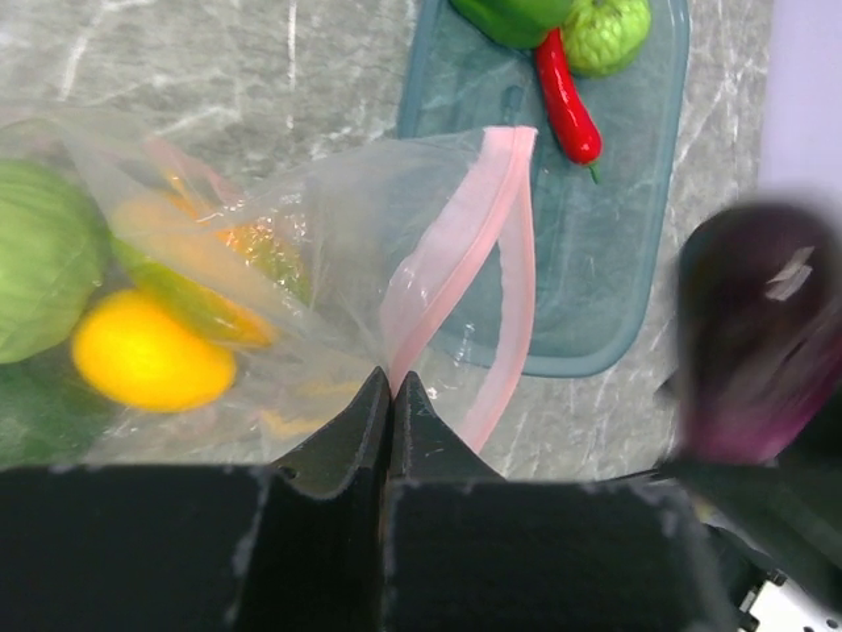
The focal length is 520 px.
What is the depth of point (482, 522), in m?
0.031
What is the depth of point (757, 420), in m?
0.162
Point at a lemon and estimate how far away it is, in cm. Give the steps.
Position in the image: (136, 354)
Opposite edges: (84, 316), (210, 402)
Apparent size = sqrt((210 - 84)^2 + (402 - 316)^2) = 153 px
Physical size ≈ 8.1 cm
Distance from the camera = focal length * physical size / apparent size = 520 * 8.1 / 153 = 27.5 cm
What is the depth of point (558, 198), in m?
0.481
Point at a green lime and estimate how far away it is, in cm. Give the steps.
Position in the image: (603, 32)
Opposite edges: (563, 38), (646, 38)
Apparent size = 646 - 563 = 83 px
Physical size ≈ 6.7 cm
Distance from the camera = focal length * physical size / apparent size = 520 * 6.7 / 83 = 42.0 cm
